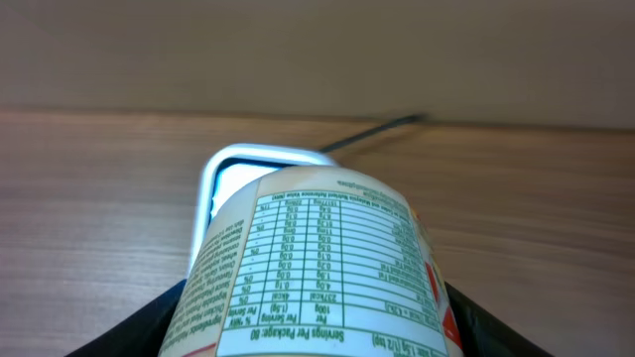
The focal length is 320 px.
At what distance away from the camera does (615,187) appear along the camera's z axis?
28.0cm

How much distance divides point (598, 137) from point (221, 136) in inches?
14.16

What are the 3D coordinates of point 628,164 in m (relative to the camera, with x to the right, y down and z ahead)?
(0.282, -0.012, 0.287)

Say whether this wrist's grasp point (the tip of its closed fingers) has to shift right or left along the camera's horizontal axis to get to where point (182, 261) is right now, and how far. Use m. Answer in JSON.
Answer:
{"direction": "left", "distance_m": 0.115}

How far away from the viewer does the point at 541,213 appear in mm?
275

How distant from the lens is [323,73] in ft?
0.83

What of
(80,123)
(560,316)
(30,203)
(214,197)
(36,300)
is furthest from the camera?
(80,123)

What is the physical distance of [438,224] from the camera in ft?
0.91

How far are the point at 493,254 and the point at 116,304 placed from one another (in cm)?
31.8

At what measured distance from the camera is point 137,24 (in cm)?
22.0

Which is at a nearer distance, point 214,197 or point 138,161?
point 214,197

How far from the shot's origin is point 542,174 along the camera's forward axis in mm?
289

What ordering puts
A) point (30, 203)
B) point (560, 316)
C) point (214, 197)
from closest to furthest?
point (214, 197), point (560, 316), point (30, 203)

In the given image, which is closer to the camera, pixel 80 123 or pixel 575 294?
pixel 575 294

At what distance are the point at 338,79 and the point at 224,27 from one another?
0.306 ft

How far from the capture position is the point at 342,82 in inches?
10.24

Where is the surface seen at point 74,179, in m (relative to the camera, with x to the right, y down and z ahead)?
(-0.238, 0.003, 0.317)

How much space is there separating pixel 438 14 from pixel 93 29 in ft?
0.77

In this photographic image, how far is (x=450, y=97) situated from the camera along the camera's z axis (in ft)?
0.88

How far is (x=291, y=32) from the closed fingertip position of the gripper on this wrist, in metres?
0.18

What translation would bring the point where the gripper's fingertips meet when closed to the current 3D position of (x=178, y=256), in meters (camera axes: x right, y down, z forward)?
(-0.120, 0.034, 0.186)

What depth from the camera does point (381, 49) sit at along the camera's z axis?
0.22 meters

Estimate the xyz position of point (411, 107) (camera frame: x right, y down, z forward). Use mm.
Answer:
(87, -63, 290)

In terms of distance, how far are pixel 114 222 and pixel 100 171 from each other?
60 mm

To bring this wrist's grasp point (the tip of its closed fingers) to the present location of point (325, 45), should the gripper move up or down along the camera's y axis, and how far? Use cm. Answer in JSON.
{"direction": "up", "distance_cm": 12.6}

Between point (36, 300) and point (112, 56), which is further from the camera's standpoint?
point (36, 300)

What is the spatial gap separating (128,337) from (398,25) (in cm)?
20.8
